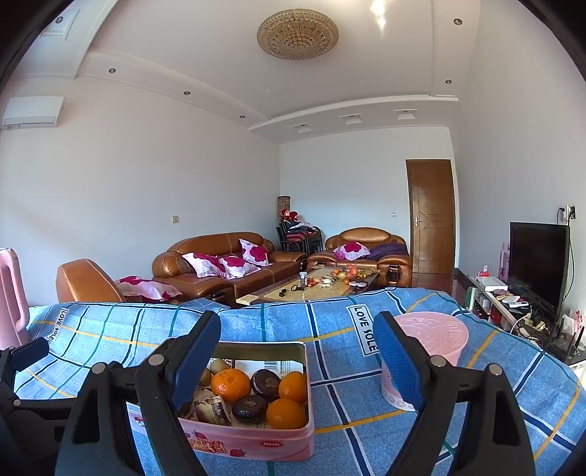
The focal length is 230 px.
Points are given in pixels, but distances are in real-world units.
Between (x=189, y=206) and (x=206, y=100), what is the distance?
1613 mm

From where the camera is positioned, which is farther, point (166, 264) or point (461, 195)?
point (461, 195)

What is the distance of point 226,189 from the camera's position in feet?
10.949

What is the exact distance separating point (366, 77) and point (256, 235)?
297.4cm

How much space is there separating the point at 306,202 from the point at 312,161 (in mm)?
875

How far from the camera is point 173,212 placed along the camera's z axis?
250.5cm

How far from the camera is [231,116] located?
10.494 feet

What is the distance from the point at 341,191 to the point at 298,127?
1503mm

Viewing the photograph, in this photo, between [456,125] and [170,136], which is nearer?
[170,136]

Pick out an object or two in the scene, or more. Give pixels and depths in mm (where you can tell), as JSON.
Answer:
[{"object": "pink cup", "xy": [432, 347], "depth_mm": 169}, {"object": "television", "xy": [538, 264]}, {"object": "brown sofa", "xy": [219, 260], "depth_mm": 2501}, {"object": "cluttered coffee table", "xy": [322, 286], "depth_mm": 1790}]

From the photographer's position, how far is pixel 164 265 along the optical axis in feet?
7.130

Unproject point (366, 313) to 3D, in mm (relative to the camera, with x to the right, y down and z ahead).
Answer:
(115, 100, 346)

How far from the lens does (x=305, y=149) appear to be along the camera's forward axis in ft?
14.391

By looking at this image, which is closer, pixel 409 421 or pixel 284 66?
pixel 409 421

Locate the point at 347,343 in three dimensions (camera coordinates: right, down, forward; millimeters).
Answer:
(76, 134, 305)

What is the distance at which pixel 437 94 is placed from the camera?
2.274 metres

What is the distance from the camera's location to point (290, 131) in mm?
4003

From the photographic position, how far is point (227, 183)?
11.007 feet
